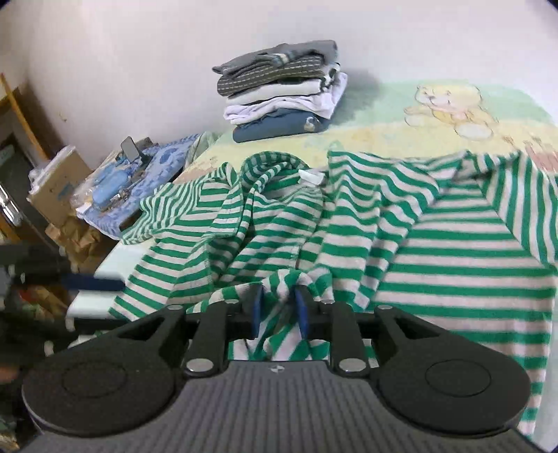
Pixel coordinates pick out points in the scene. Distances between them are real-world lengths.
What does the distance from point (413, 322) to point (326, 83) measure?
46.2 centimetres

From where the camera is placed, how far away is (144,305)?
0.278m

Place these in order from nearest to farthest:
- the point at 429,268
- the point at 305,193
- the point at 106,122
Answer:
1. the point at 429,268
2. the point at 305,193
3. the point at 106,122

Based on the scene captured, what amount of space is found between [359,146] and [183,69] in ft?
2.222

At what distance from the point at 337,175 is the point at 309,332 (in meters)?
0.205

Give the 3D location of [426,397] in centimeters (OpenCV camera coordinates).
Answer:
(3.3, 3.8, 4.2)

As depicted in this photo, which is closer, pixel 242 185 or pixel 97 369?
pixel 97 369

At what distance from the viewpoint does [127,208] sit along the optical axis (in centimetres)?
60.9

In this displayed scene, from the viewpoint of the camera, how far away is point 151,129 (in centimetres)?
99.3

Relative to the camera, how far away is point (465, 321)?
0.141 metres

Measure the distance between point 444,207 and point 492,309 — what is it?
0.114 meters

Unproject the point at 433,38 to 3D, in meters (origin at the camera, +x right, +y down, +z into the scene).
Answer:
(0.342, -0.418, 0.387)

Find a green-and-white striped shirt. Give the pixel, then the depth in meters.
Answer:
(436,244), 0.195 meters

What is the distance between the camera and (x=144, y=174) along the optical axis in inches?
29.37

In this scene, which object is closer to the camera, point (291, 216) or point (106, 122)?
point (291, 216)

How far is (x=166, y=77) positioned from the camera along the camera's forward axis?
2.478 ft

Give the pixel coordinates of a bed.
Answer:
(506,105)

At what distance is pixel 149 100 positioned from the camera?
868 millimetres

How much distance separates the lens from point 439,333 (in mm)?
65
